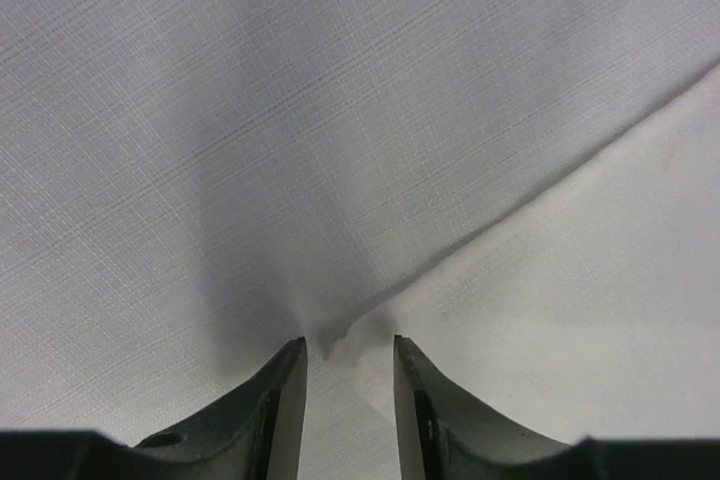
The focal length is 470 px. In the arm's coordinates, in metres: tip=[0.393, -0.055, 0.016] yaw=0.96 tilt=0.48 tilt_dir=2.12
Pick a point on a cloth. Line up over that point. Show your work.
Cloth: pixel (206, 183)
Spot straight below the gripper: (346, 342)
Error right in the image ≈ -0.036 m
Error up in the image ≈ 0.054 m
Image right, in the arm's axes = (cos(yaw), sin(yaw)) = (cos(0.96), sin(0.96)) = (0.574, 0.819)
Image up, in the arm's axes = (-sin(yaw), cos(yaw)) = (-0.819, 0.574)
Move = error right * image right + error up * image up = -0.036 * (0.574, 0.819) + 0.054 * (-0.819, 0.574) = (-0.065, 0.002) m
New position = tip + move = (0.393, -0.055) + (-0.065, 0.002) = (0.328, -0.053) m
Distance to move = sqrt((-0.065)^2 + 0.002^2) = 0.065 m
Lined up already (within 0.02 m)? 0.065 >= 0.02, so no
